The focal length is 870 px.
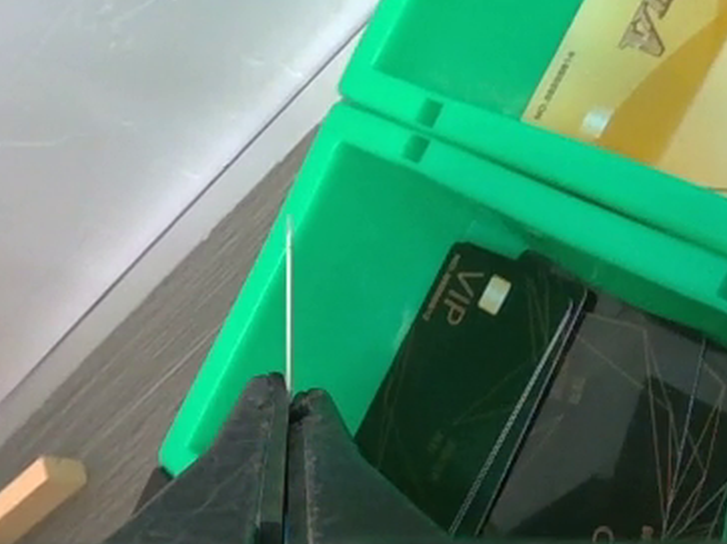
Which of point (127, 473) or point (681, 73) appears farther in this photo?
point (127, 473)

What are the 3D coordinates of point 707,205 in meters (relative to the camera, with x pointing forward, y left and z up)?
(0.180, -0.069, 0.013)

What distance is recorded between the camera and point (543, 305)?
273mm

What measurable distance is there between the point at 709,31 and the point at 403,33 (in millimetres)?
94

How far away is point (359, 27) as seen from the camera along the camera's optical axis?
0.380m

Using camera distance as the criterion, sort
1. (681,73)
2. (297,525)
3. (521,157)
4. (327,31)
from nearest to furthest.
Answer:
1. (297,525)
2. (521,157)
3. (681,73)
4. (327,31)

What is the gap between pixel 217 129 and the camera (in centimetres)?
39.0

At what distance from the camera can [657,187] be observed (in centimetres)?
18.7

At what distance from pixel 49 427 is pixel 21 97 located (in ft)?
0.594

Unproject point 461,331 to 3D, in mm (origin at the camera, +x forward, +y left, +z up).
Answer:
(288, -32, -20)

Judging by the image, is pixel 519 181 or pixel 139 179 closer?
pixel 519 181

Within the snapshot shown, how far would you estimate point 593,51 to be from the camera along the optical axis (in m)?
0.288

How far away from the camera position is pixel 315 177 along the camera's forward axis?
25.0 centimetres

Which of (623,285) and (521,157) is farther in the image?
(623,285)

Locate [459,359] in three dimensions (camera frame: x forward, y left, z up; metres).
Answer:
(0.286, -0.031, -0.029)

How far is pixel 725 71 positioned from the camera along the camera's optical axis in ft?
0.852

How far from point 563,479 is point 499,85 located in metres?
0.125

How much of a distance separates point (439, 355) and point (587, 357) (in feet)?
0.165

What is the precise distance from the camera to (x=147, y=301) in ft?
1.353

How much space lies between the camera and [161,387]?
391 mm

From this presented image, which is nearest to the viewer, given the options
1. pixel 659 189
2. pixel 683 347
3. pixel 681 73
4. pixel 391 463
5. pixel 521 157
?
pixel 659 189

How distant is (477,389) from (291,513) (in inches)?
7.69

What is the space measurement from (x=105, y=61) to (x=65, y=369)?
17.6 cm
